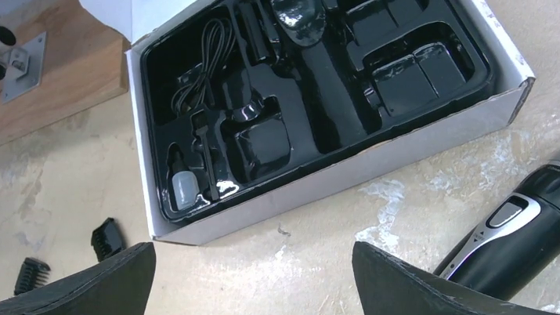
[request] If you set aside whichever of the black comb attachment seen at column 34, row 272 and the black-and-silver hair clipper is farther from the camera, is the black comb attachment what remains?
[reply] No
[request] Were this image turned on its side clockwise, would the black comb attachment be shown below or above the black-and-silver hair clipper?
[reply] Above
[request] An arrow in the image starts at the black-and-silver hair clipper and ends at the black comb attachment. Ignoring vertical movement, which way does it point, left or right?
[reply] Left
